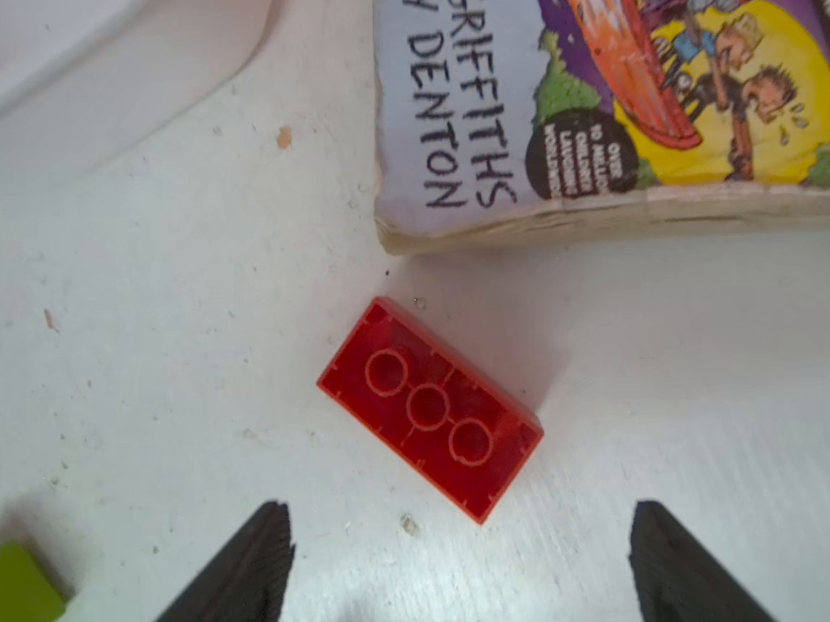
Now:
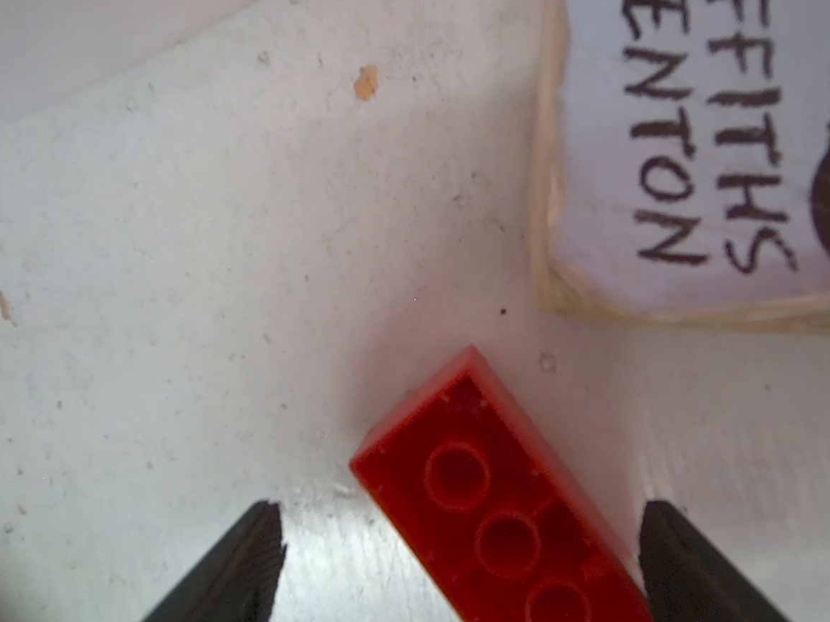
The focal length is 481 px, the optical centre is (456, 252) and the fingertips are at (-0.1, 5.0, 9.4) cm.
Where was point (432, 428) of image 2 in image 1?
[364, 345]
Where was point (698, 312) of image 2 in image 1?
[457, 230]
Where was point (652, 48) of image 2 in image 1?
[429, 91]
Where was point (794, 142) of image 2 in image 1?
[513, 133]
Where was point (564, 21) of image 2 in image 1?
[378, 83]
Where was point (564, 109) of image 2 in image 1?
[381, 131]
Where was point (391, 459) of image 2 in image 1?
[342, 372]
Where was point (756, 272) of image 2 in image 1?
[493, 206]
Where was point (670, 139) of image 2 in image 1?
[443, 140]
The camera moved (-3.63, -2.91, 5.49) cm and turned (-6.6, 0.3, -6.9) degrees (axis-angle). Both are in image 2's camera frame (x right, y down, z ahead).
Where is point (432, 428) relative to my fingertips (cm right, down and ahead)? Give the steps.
Match in image 1: (364, 345)
Lens distortion: small
With the camera's turn undone = (364, 345) rotated by (6.6, -0.3, 6.9) degrees = (356, 277)
Parallax in y = 277 - 428 = -151 px
Pixels from centre = 277 - 252 = 25 px
Depth = (focal length * move down - pixels from centre * move ahead) / parallax = (481 * (-2.91) - 25 * 5.49) / (-151) = (-1399.71 - 137.25) / (-151) = -1536.96 / (-151) = 10.2 cm
Right of the camera: about -0.5 cm
Down from the camera: about 3.5 cm
From the fingertips = (right, down, depth) - fingertips = (-0.5, 3.5, 10.2) - (-0.1, 5.0, 9.4) = (-0.4, -1.5, 0.8) cm
Between the fingers? maybe
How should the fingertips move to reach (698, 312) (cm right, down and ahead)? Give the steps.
Match in image 1: (457, 230)
Lens distortion: small
With the camera's turn undone = (457, 230) rotated by (6.6, -0.3, 6.9) degrees = (461, 174)
Parallax in x = 461 - 698 = -237 px
Pixels from centre = 461 - 456 = 5 px
Depth = (focal length * move right - pixels from centre * move ahead) / parallax = (481 * (-3.63) - 5 * 5.49) / (-237) = (-1746.03 - 27.45) / (-237) = -1773.48 / (-237) = 7.5 cm
Right of the camera = (x - centre x) * depth / focal length = (698 - 456) * 7.5 / 481 = 3.8 cm
Down from the camera = (y - centre y) * depth / focal length = (312 - 252) * 7.5 / 481 = 0.9 cm
From the fingertips = (right, down, depth) - fingertips = (3.8, 0.9, 7.5) - (-0.1, 5.0, 9.4) = (3.9, -4.1, -1.9) cm
Between the fingers? no
